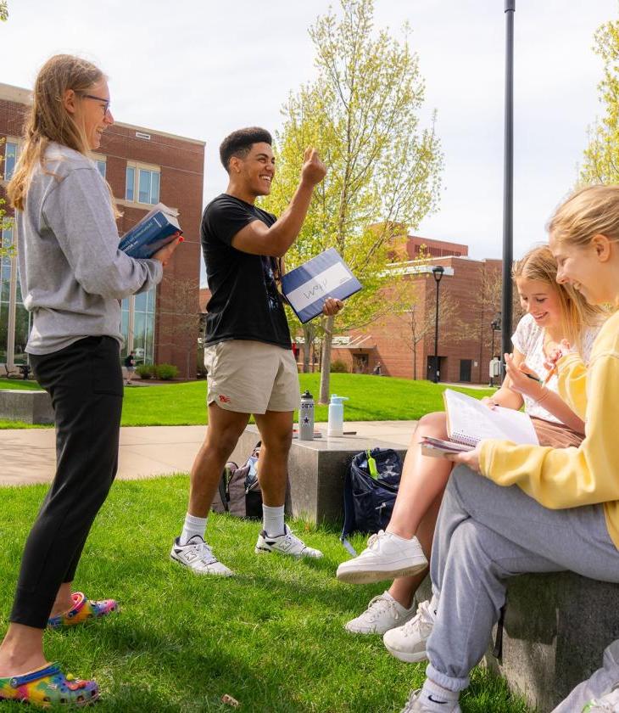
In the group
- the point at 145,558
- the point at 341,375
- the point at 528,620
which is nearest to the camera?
the point at 528,620

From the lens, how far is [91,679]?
2.41m

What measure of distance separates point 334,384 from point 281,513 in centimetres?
1578

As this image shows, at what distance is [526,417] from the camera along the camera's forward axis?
8.47ft

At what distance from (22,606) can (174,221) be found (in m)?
1.40

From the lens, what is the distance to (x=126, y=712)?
7.14 ft

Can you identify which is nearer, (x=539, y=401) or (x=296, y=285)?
(x=539, y=401)

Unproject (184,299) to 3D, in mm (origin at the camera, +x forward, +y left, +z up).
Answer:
(37219, 6661, 3048)

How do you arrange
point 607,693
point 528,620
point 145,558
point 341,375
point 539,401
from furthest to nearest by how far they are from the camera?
point 341,375 > point 145,558 > point 539,401 > point 528,620 > point 607,693

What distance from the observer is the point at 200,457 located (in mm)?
3855

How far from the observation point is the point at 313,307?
401 centimetres

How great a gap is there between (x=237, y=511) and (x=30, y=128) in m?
3.19

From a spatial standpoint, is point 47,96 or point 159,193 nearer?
point 47,96

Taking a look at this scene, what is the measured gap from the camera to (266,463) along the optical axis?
162 inches

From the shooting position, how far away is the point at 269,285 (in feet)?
13.0

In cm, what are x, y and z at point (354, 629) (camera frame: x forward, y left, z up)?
(283, -18, -110)

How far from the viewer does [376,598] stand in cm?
287

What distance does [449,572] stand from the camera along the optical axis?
82.4 inches

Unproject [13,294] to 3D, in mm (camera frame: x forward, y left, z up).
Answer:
(32781, 13862, 2924)

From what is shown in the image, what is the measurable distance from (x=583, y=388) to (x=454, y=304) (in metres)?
51.9

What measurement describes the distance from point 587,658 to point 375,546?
2.49ft

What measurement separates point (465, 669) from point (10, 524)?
3.52 meters
